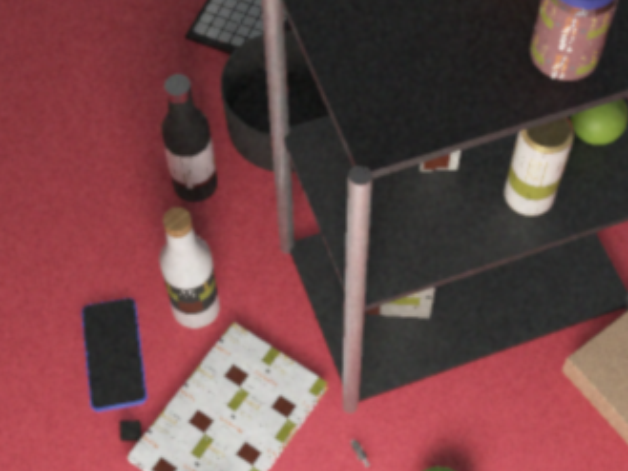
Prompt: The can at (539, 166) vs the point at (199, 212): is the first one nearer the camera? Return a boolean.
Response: true

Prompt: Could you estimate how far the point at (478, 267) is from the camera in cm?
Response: 131 centimeters

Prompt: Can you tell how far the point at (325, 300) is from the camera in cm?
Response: 159 centimeters

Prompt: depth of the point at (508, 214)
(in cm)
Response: 134 centimeters

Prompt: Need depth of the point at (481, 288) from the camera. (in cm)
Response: 160 centimeters

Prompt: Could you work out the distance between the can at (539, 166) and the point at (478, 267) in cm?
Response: 13 centimeters

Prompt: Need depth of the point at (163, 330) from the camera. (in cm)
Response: 159 centimeters

